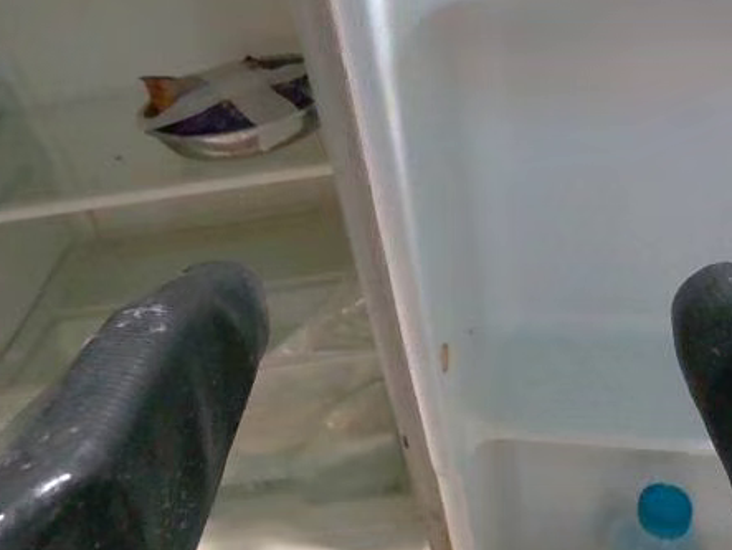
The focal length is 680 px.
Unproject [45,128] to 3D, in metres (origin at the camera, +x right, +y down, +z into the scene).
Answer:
(-0.329, -0.153, 0.721)

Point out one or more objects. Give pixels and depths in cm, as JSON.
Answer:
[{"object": "foil-covered dish", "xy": [225, 114], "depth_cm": 49.9}]

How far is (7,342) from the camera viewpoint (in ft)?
2.21

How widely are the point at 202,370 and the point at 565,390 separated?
25.1 centimetres

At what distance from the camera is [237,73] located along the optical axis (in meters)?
0.55

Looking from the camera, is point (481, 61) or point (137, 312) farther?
point (481, 61)

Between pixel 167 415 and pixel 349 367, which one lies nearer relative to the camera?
pixel 167 415

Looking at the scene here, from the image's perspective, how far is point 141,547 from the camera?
6.7 cm

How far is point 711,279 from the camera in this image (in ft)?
0.30

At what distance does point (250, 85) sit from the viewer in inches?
20.72

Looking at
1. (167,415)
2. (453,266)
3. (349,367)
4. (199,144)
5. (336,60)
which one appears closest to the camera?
(167,415)

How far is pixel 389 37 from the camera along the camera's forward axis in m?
0.20

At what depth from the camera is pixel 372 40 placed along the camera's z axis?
0.20 m

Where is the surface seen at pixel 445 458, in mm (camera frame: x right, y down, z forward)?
(38, 87, 318)

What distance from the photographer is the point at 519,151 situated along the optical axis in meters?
0.27

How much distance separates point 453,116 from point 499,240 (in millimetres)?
70

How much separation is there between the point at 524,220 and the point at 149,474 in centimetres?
24.2

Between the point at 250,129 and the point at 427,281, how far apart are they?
0.26m
